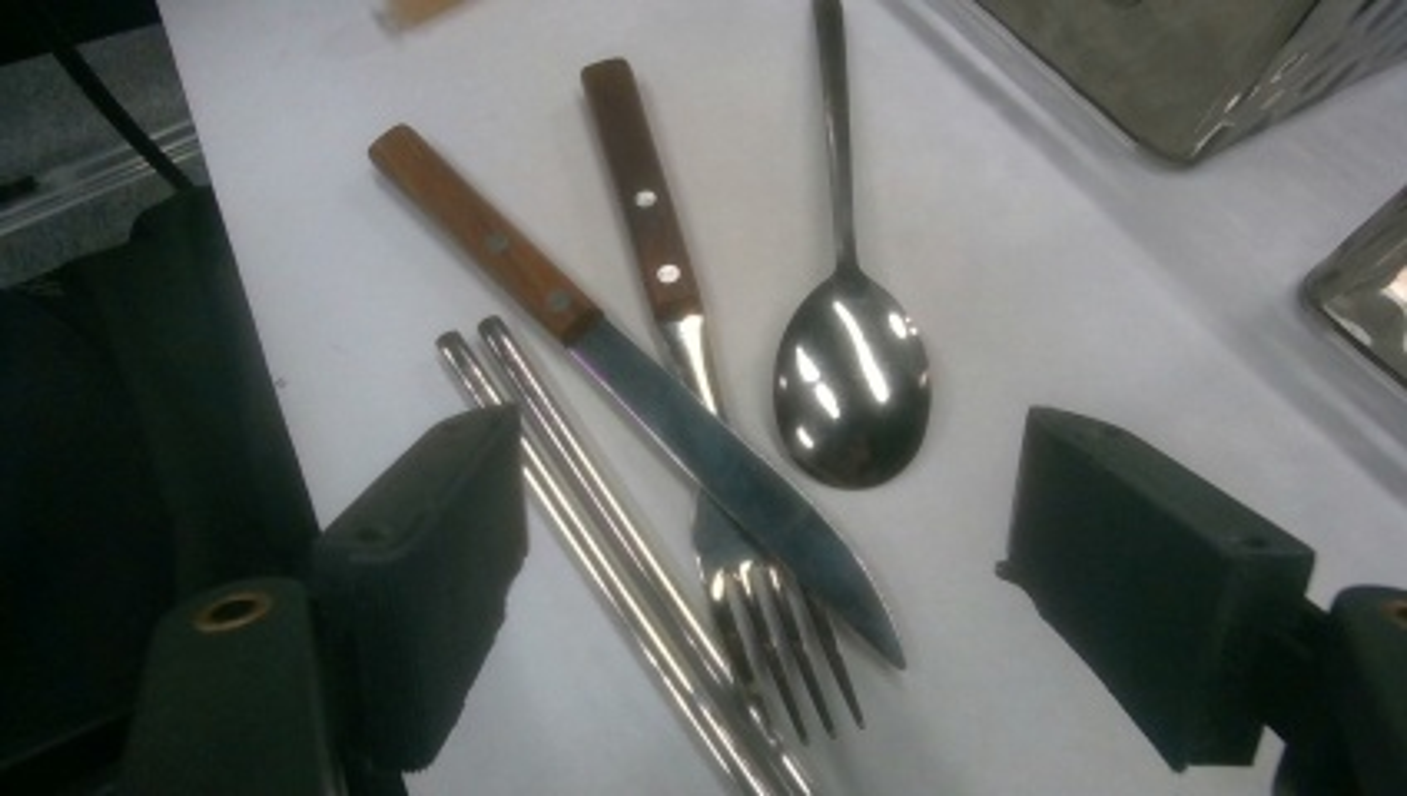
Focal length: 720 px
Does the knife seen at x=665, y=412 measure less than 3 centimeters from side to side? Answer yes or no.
yes
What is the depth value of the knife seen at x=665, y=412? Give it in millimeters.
~176 millimeters
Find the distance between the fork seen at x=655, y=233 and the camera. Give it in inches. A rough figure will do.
~8 inches
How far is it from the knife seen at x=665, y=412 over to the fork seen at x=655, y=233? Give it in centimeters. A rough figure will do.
~5 centimeters
